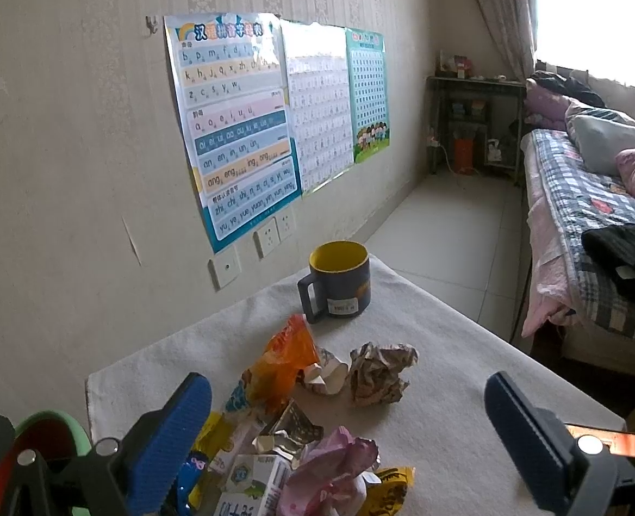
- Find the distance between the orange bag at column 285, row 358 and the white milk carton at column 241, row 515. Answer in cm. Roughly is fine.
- ~16 centimeters
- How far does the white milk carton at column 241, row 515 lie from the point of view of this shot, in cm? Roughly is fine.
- Roughly 20 centimeters.
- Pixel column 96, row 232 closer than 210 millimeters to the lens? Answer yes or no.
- no
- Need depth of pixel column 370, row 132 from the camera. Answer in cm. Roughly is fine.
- That's 142 centimeters.
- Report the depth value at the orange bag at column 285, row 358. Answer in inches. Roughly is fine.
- Depth: 13 inches.
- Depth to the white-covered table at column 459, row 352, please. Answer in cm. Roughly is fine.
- Maybe 39 centimeters.
